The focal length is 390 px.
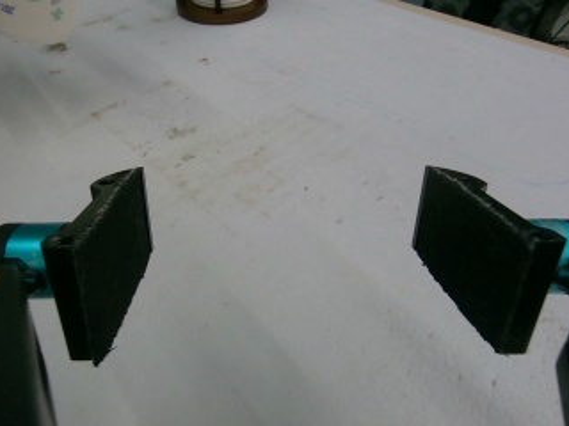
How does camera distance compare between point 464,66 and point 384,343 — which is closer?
point 384,343

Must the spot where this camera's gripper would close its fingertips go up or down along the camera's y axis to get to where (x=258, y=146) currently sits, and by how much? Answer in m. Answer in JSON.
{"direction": "up", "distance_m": 0.053}

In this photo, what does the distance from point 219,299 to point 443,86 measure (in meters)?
0.265

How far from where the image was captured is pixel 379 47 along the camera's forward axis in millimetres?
383

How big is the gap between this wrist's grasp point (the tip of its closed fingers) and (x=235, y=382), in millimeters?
82

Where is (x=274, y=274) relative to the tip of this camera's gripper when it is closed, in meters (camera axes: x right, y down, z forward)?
(-0.005, 0.025, 0.085)

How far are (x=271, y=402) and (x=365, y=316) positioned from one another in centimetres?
5.8

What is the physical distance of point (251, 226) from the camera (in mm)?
219

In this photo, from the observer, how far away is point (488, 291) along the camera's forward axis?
0.087m

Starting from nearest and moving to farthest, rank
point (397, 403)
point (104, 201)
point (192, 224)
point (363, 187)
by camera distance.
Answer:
point (104, 201)
point (397, 403)
point (192, 224)
point (363, 187)

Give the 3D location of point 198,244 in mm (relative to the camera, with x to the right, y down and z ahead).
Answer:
(-47, 17, 208)

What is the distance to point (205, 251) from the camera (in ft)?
0.674

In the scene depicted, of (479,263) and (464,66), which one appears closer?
(479,263)

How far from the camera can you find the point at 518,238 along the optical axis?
0.078 meters

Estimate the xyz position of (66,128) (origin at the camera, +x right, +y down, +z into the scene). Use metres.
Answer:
(-0.164, -0.064, 0.278)

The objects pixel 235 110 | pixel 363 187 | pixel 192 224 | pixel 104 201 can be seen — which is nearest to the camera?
pixel 104 201

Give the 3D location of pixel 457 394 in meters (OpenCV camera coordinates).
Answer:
(0.070, 0.074, 0.162)

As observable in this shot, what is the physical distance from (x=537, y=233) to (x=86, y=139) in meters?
0.278

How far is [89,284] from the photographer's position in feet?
0.234

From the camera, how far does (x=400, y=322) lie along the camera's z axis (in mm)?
183

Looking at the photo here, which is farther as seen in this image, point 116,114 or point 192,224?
point 116,114

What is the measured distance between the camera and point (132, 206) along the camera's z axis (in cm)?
9.3

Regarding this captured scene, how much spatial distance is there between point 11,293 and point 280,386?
0.124 m

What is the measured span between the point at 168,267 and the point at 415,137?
0.192 meters

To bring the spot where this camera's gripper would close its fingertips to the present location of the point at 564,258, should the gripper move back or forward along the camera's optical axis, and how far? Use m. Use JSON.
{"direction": "back", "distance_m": 0.029}

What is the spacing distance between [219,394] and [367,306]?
0.258 ft

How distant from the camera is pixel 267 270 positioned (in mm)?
198
